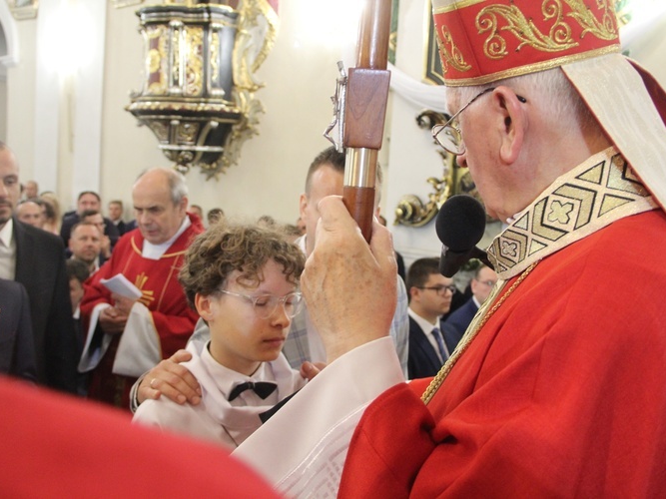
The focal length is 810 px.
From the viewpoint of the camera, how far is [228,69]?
8.73m

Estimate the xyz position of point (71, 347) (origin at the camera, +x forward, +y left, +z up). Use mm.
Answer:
(3691, 1178, -443)

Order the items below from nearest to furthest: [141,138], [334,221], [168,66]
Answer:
[334,221] → [168,66] → [141,138]

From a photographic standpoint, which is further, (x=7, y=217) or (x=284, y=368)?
(x=7, y=217)

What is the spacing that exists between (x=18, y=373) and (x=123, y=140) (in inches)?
320

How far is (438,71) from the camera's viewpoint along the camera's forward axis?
22.5ft

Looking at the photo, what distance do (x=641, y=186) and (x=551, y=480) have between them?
52 centimetres

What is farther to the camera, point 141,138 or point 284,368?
point 141,138

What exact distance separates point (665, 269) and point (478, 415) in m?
0.35

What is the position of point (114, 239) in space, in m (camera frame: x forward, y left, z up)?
(8.87, 2.37, 0.11)

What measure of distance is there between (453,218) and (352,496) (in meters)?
0.70

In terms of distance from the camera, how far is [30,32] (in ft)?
39.2

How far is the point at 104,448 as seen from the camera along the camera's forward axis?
0.40 m

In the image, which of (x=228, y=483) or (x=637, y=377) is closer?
(x=228, y=483)

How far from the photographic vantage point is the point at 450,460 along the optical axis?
1.20m

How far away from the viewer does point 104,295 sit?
4.48m

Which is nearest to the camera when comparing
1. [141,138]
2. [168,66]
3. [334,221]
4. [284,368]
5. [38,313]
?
[334,221]

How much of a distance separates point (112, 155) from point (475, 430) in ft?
34.2

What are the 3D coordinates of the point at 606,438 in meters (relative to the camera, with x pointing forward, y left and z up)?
(1.14, -0.39, -0.27)

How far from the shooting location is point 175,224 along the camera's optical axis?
15.2ft

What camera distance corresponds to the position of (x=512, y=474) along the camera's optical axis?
111cm

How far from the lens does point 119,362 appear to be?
3.85 m

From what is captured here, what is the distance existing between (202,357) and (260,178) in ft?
23.6
